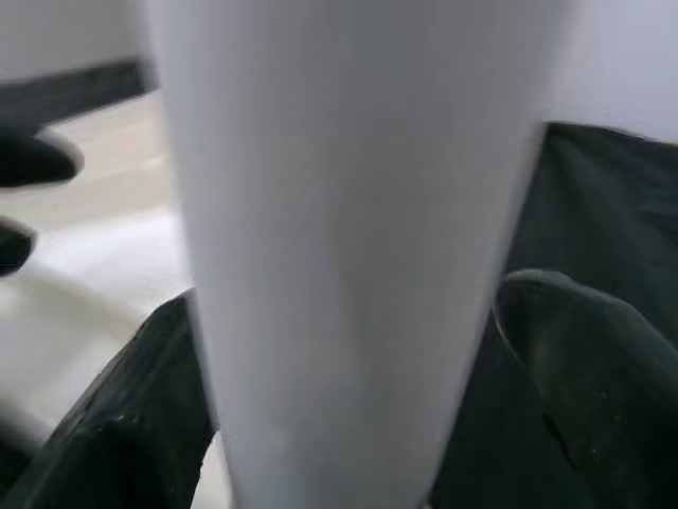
- What depth would a depth sensor at the camera report for the spot at (593, 488)?
[A] 40.3 cm
[B] 6.5 cm
[C] 11.9 cm
[D] 22.0 cm
- B
- Tell me the distance between the camera and the spot at (654, 424).
[A] 8.4 cm
[B] 5.7 cm
- B
- does the camera sit more than 10 cm from the spot at (69, 441)
[A] Yes
[B] No
- B
- What is the distance between the camera and the spot at (149, 464)?
[A] 3.6 cm
[B] 5.9 cm
- B
